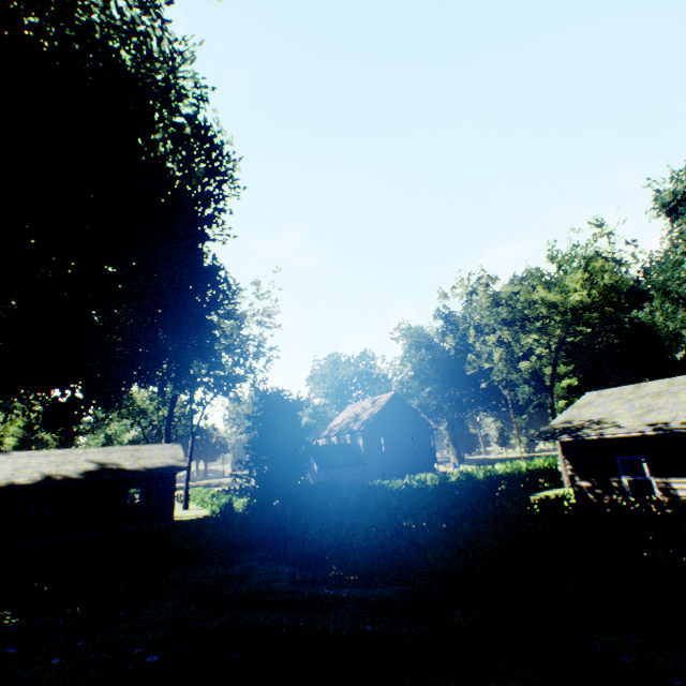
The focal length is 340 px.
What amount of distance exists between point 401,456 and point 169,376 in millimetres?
27778

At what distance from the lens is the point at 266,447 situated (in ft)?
55.3

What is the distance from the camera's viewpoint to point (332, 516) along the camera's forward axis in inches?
572

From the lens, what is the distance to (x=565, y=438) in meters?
14.6

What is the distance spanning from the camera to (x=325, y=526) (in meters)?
14.9

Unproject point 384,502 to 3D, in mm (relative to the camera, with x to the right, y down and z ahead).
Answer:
(1449, 5591, 12047)

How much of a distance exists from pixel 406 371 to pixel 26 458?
6175 cm

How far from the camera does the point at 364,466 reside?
3744cm

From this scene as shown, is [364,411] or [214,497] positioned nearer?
[214,497]

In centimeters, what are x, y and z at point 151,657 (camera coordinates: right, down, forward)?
(-178, 293, 320)

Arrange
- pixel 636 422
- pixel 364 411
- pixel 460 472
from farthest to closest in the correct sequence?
pixel 364 411 > pixel 460 472 > pixel 636 422

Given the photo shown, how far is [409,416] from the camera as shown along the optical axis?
140ft

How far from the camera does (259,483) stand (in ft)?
52.3

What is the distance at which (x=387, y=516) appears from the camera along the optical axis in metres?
11.0

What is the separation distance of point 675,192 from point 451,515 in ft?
201

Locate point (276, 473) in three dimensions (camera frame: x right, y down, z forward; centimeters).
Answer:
(-322, 626, 1650)

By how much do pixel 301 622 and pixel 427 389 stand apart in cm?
7563

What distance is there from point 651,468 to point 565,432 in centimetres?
294

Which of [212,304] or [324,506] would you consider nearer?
[324,506]

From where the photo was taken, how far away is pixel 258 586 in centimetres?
1280

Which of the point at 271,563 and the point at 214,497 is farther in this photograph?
the point at 214,497

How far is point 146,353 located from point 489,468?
1167 inches

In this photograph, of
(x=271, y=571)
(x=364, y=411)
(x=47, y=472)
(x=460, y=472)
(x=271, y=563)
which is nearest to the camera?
(x=271, y=571)
